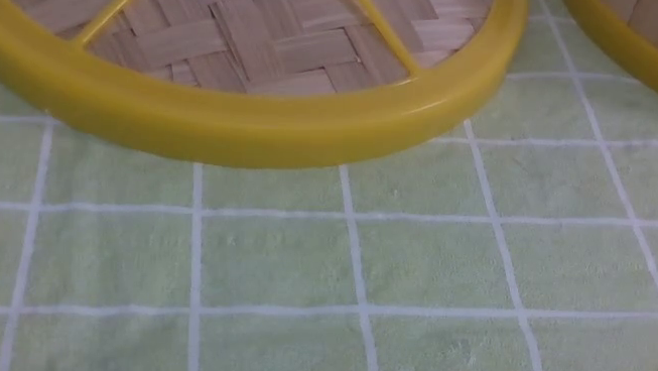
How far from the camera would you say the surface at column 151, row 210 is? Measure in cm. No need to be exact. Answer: Around 28 cm
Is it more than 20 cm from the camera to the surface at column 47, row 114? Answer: Yes
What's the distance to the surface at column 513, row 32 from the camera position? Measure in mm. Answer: Around 349 mm
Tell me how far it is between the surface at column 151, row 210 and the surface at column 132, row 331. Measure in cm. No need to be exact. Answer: Around 5 cm
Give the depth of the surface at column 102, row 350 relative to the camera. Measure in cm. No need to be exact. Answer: Around 24 cm
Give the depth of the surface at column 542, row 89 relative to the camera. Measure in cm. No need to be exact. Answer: Around 35 cm
